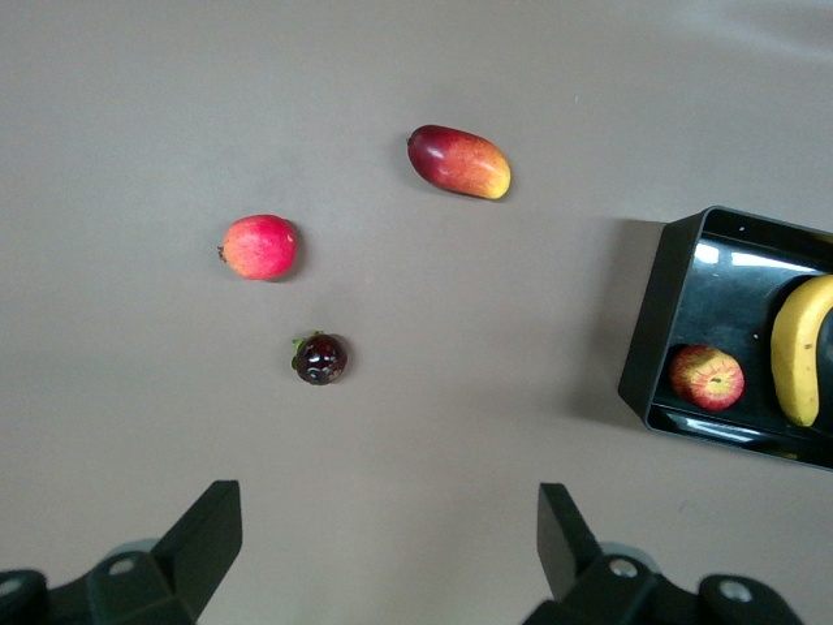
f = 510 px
Input: How wide does the plain red fruit at (258, 244) measure?
Output: 8.2 centimetres.
